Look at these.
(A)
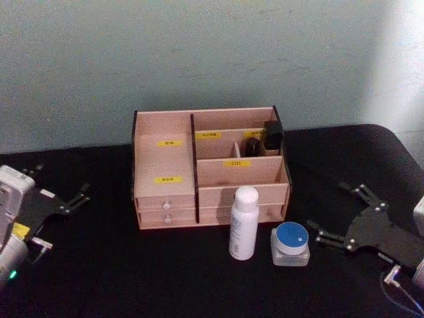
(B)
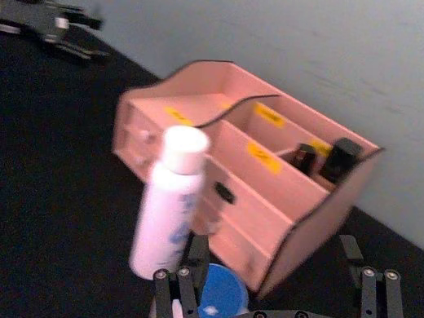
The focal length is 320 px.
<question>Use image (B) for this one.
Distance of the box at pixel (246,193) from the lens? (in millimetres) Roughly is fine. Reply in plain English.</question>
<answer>Approximately 313 mm.</answer>
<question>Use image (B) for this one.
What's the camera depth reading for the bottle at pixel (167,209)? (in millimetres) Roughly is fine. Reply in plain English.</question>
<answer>253 mm, roughly.</answer>
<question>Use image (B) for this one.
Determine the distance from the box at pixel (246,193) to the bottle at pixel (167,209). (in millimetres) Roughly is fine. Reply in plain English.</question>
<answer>About 84 mm apart.</answer>
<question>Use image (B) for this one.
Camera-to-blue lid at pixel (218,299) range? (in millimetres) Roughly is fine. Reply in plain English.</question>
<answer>Around 241 mm.</answer>
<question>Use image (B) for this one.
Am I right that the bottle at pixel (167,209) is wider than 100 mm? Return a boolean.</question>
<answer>false</answer>
